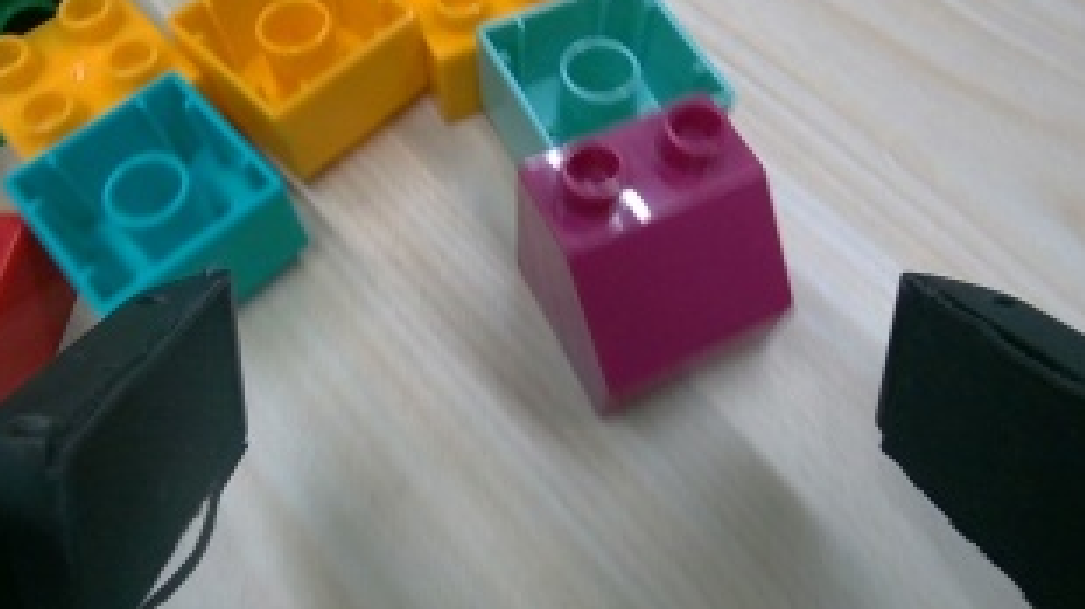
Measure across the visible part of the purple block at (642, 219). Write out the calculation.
True size: about 3.4 cm
Edge pixels: (598, 138), (711, 347)
Size in the image = sqrt((711 - 598)^2 + (347 - 138)^2) = 238 px
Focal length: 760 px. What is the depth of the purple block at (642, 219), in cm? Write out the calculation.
Depth = focal length * true size / size in the image = 760 * 3.4 / 238 = 10.9 cm
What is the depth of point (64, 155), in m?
0.12
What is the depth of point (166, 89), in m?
0.12
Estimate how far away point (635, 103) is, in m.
0.12
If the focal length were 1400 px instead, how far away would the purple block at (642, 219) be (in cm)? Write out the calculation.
Depth = focal length * true size / size in the image = 1400 * 3.4 / 238 = 20.0 cm
